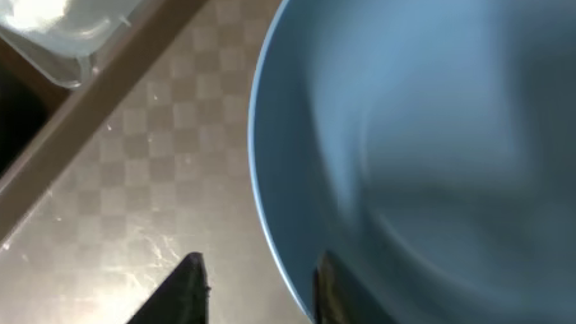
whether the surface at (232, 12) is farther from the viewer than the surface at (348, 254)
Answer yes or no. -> yes
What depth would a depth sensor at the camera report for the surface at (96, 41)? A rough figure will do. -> 194mm
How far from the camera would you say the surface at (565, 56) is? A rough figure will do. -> 185mm
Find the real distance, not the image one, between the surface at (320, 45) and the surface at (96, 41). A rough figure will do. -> 111mm
